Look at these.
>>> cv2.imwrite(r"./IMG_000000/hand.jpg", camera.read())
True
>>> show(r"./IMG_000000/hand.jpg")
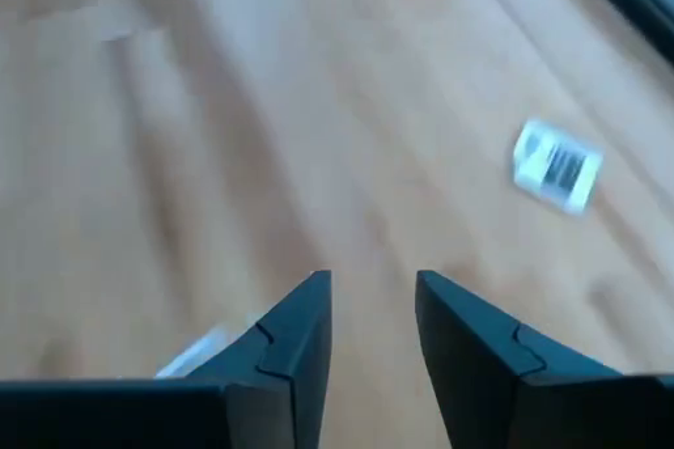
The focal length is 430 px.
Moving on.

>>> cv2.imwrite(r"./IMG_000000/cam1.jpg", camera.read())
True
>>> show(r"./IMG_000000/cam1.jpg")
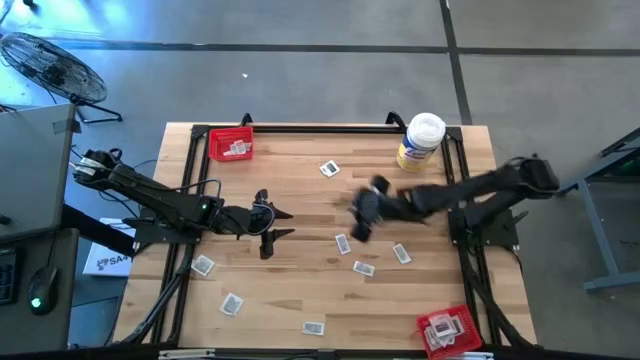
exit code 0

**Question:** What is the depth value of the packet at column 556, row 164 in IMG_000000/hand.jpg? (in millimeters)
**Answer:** 284 mm or so.

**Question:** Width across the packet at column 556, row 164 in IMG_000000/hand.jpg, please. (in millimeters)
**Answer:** My estimate is 58 mm.

